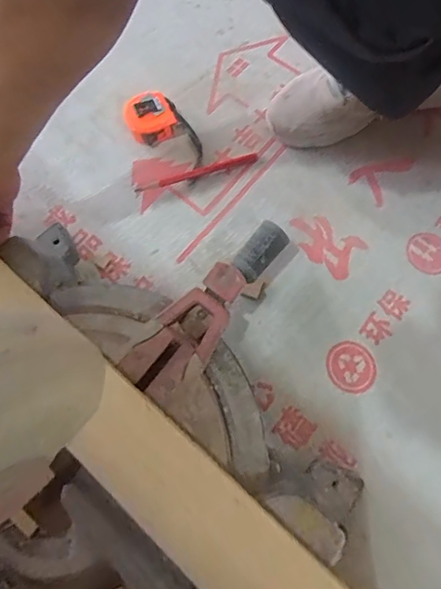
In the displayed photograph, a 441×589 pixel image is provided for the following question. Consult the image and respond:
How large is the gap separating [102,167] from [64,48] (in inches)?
12.04

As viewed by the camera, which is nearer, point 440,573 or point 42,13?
point 42,13

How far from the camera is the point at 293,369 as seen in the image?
553mm

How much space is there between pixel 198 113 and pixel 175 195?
131 millimetres

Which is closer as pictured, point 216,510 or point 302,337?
point 216,510

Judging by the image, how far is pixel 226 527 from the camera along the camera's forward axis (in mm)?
414

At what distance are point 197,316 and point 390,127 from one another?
37.5cm

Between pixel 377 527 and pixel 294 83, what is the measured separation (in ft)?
1.664

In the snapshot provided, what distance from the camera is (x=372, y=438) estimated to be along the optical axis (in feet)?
1.740

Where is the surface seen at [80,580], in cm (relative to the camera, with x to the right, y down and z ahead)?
(-10.9, 21.4, 42.9)

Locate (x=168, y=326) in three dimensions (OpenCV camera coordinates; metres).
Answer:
(-0.052, 0.026, 0.497)

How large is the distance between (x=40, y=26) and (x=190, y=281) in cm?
33.4

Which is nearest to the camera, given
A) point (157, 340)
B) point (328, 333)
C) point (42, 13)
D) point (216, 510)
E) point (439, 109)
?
point (42, 13)

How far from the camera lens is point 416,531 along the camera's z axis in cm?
50.9

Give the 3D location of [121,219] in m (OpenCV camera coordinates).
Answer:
(-0.124, -0.100, 0.597)

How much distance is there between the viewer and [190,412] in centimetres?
47.5

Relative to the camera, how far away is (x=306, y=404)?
1.780 ft

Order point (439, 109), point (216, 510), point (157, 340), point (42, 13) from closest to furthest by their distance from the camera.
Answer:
1. point (42, 13)
2. point (216, 510)
3. point (157, 340)
4. point (439, 109)

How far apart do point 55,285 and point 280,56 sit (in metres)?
0.450

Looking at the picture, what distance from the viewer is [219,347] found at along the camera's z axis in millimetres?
511

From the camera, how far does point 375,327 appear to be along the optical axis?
0.558 meters

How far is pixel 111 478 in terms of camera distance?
0.416 metres
